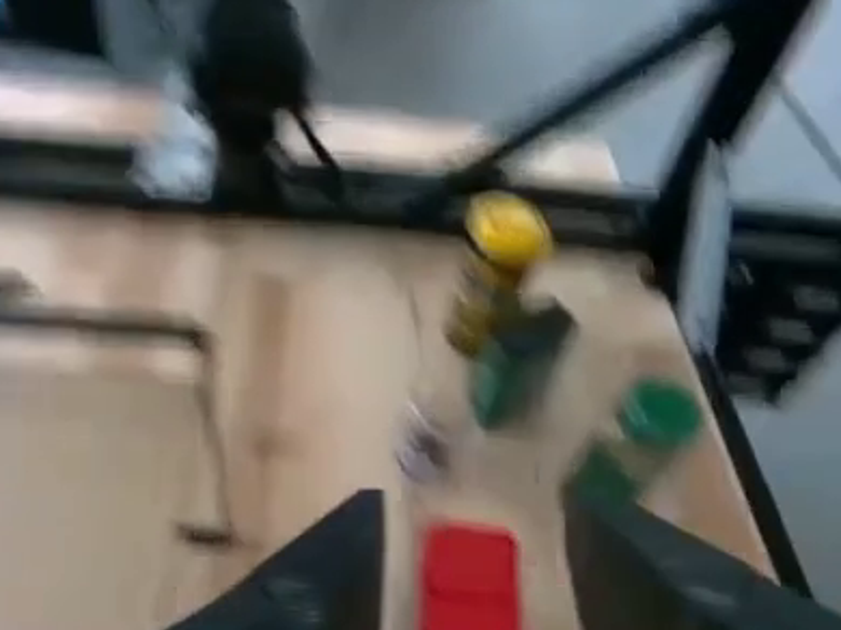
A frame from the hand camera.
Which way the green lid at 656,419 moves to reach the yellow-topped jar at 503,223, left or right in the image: left.
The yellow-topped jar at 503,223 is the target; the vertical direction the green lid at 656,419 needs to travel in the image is up.
